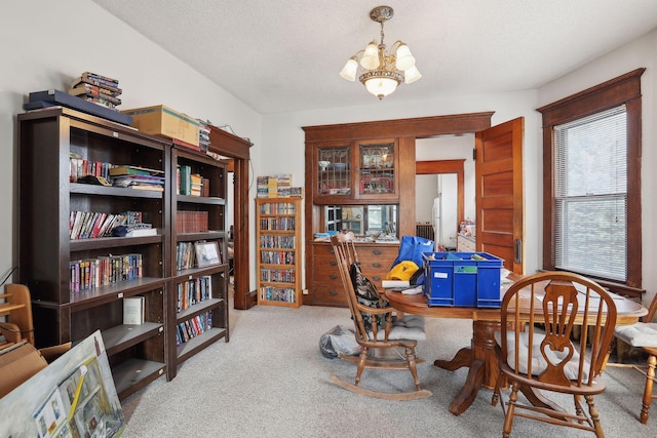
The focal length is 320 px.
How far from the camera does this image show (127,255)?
2262 mm

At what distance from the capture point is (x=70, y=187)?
168 centimetres

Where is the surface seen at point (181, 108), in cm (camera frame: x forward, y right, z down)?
(299, -139, -104)

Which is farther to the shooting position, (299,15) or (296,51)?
(296,51)

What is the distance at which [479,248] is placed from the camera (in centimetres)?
386

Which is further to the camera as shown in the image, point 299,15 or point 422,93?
point 422,93

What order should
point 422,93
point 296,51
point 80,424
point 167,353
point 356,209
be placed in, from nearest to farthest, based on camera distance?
point 80,424, point 167,353, point 296,51, point 422,93, point 356,209

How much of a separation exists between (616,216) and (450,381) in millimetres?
2169

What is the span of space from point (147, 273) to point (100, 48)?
1609mm

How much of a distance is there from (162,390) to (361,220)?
3.11 m

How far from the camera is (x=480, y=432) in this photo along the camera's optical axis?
1.73m

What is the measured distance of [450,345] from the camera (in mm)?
2902

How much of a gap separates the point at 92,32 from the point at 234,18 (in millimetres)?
949

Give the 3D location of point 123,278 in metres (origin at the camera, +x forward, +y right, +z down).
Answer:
(2.21, -1.43, 0.41)

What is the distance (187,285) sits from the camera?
2682 millimetres

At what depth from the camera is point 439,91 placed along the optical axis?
376 centimetres

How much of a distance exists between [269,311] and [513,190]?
3.08m

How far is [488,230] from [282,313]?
2621mm

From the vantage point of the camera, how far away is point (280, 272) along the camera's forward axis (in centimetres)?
428

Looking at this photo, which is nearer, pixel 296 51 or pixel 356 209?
pixel 296 51

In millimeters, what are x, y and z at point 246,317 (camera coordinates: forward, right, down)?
(3764, -966, 1166)

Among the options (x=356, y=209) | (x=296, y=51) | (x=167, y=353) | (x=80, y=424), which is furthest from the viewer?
(x=356, y=209)

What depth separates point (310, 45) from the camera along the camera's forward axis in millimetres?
2691
